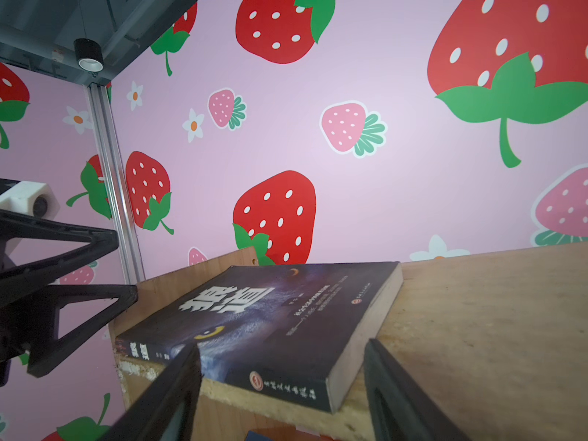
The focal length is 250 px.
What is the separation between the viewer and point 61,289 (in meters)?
0.202

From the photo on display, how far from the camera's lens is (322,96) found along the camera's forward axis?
0.374 meters

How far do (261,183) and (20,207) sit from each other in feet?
0.992

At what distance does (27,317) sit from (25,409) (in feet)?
1.404

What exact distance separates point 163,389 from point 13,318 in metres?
0.205

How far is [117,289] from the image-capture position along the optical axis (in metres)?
0.214

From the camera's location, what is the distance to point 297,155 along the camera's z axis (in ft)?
1.323

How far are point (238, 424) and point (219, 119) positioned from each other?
1.486ft

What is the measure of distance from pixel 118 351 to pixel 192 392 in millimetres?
175

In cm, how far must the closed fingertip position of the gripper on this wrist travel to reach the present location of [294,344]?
3.2

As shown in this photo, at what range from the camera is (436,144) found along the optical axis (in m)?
0.313

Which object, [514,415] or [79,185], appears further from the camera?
[79,185]

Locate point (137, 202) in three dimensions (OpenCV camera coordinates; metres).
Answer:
(-0.396, -0.044, 0.607)

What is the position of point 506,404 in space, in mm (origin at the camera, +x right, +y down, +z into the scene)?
(68, 55, 83)

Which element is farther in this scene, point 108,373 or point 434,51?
point 108,373

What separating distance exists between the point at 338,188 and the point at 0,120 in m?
0.666

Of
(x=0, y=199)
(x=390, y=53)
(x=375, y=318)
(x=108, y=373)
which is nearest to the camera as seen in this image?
(x=375, y=318)

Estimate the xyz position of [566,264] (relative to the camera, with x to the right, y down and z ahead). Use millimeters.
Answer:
(176, 27, 169)

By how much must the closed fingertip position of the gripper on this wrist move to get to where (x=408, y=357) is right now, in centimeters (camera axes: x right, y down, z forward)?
(5.8, 1.1, 2.3)

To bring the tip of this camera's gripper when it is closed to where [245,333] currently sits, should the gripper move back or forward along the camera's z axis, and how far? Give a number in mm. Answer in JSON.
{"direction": "forward", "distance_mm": 55}

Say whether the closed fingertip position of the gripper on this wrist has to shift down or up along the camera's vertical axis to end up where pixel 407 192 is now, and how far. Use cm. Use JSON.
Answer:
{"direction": "up", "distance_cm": 8.4}

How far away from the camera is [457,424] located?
8.1 centimetres

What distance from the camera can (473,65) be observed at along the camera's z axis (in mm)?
289

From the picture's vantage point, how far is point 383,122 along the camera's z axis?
0.339 m

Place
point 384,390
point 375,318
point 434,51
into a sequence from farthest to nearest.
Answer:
point 434,51 > point 375,318 > point 384,390

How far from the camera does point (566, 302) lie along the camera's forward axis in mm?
129

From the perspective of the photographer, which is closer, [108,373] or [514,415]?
[514,415]
